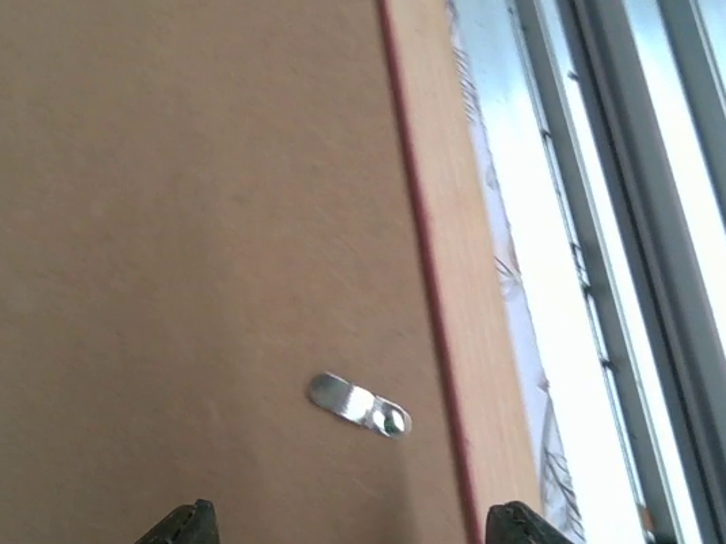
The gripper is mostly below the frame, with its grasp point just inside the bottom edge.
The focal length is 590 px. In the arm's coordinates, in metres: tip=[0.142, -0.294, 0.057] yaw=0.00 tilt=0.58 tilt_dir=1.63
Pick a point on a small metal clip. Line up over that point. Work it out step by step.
Small metal clip: at (338, 396)
Going straight down, the gripper lands at: (358, 499)
Offset right in the picture ≈ -0.004 m
Offset up in the picture ≈ 0.023 m
Picture right, in the arm's axes = (cos(yaw), sin(yaw)) = (cos(0.00), sin(0.00)) = (1.000, 0.000)
Picture up, in the arm's axes = (-sin(yaw), cos(yaw)) = (0.000, 1.000)
Move = offset right × picture right + offset up × picture up = -0.004 × (1.000, 0.000) + 0.023 × (0.000, 1.000) = (-0.004, 0.023) m
Target = tip + move = (0.142, -0.294) + (-0.004, 0.023) = (0.138, -0.271) m
Distance to move = √((-0.004)² + 0.023²) = 0.023 m
Lined up already (within 0.02 m)? 0.023 ≥ 0.02, so no
